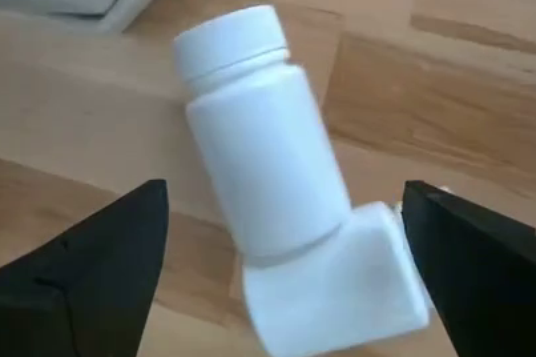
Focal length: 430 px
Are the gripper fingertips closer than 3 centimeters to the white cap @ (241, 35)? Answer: no
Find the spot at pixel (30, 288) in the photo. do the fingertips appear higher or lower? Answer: In the photo, the fingertips appear higher than the spot at pixel (30, 288).
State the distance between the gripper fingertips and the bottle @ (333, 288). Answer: Distance is 3.8 centimeters.
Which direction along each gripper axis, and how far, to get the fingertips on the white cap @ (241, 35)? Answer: It's 1.3 centimeters left, 3.5 centimeters up and 3.0 centimeters forward in the gripper's frame.
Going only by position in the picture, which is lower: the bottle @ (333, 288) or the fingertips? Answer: In the picture, the bottle @ (333, 288) appears lower than the fingertips.
